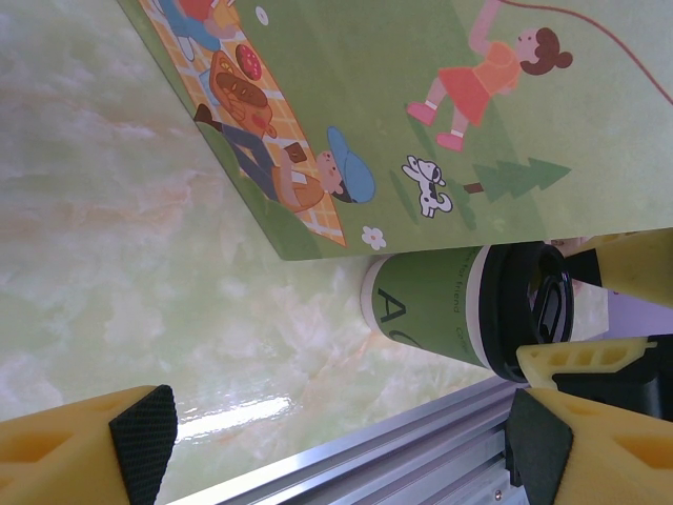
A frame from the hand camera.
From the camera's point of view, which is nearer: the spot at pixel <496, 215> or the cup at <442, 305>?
the spot at pixel <496, 215>
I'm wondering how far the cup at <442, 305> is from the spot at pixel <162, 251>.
0.156 metres
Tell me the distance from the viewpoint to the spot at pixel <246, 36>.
0.158 metres
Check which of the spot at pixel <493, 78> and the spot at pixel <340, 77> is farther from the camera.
the spot at pixel <340, 77>
